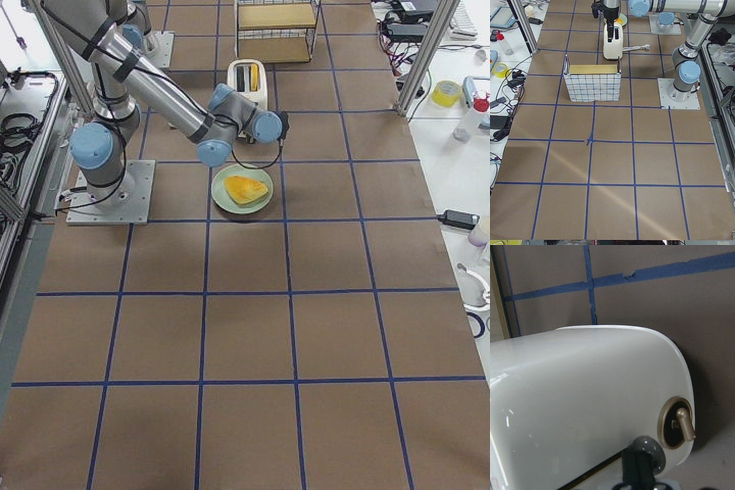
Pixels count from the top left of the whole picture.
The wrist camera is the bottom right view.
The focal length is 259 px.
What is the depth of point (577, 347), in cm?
18.2
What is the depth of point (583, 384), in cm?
15.7
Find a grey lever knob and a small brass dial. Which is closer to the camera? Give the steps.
Grey lever knob: at (652, 450), depth ≈ 16.2 cm
Small brass dial: at (682, 424), depth ≈ 18.9 cm
Depths: 16.2 < 18.9
Closer to the camera: grey lever knob
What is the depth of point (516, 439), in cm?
13.2
